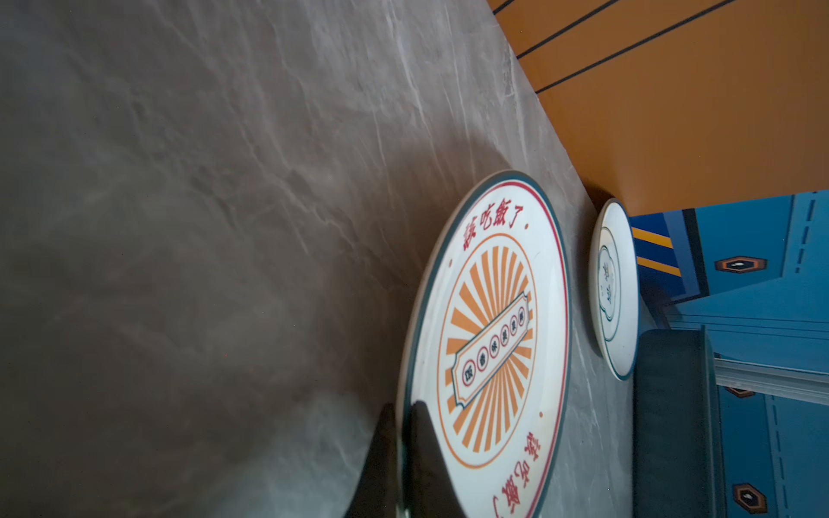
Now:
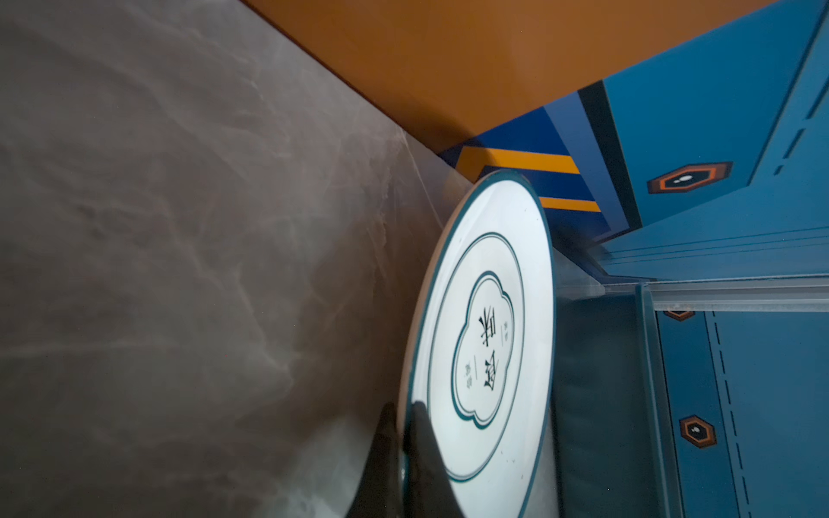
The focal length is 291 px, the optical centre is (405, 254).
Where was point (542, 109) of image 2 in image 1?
[661, 213]
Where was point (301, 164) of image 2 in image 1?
[580, 219]
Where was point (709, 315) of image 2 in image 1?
[768, 398]
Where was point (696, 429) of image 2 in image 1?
[748, 496]
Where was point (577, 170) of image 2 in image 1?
[671, 246]
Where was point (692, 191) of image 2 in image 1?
[744, 273]
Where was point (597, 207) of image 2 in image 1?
[679, 273]
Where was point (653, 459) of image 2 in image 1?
[703, 418]
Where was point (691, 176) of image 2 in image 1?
[742, 263]
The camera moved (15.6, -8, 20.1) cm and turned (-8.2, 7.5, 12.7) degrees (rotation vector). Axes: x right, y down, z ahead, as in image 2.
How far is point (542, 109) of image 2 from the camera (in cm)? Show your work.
Same point in image 1: (661, 213)
Lens distortion: small, but non-square pixels can throw off triangulation
Estimated depth ≈ 15.2 cm
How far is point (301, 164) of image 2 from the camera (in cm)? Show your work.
Same point in image 1: (580, 219)
Lens distortion: small
With the camera's turn undone = (580, 219) rotated by (8.2, -7.5, -12.7) degrees = (521, 147)
Shift in x = 521 − 301 = 220 px
Pixels from centre = 521 − 405 = 116 px
Depth = (focal length × move right − pixels from centre × move ahead) / shift = (291 × 15.6 − 116 × 20.1) / 220 = (4539.6 − 2331.6) / 220 = 2208 / 220 = 10.0 cm
